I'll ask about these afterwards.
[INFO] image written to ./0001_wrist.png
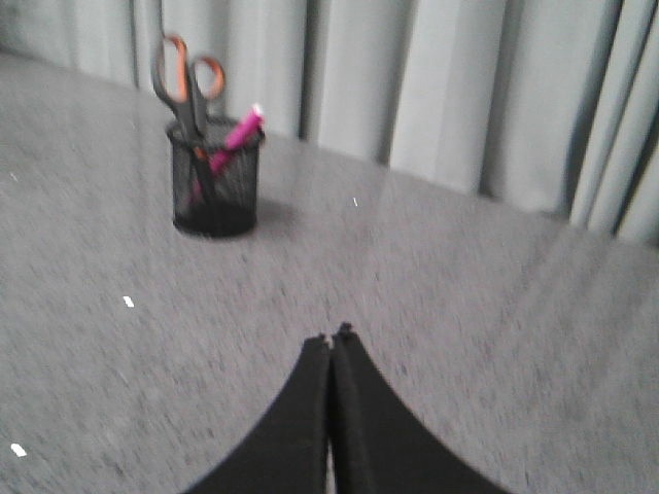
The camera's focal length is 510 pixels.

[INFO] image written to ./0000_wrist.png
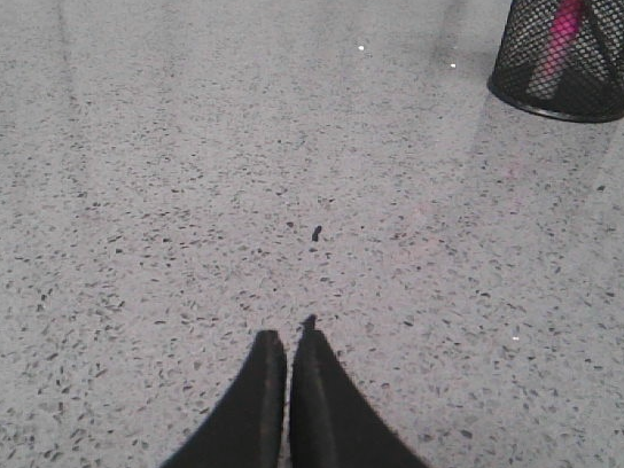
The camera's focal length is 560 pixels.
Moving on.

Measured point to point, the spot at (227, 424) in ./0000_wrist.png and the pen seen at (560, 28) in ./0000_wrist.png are 30.5 centimetres apart.
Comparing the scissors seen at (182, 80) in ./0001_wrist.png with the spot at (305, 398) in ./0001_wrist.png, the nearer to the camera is the spot at (305, 398) in ./0001_wrist.png.
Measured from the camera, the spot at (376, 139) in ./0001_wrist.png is 69.4 centimetres away.
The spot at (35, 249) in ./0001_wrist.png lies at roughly 42.1 centimetres from the camera.
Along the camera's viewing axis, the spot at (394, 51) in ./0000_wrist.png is 40.0 centimetres out.
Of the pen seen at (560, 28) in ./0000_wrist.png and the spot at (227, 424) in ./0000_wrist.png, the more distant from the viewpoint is the pen seen at (560, 28) in ./0000_wrist.png.
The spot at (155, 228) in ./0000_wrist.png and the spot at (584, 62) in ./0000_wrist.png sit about 24.5 centimetres from each other.
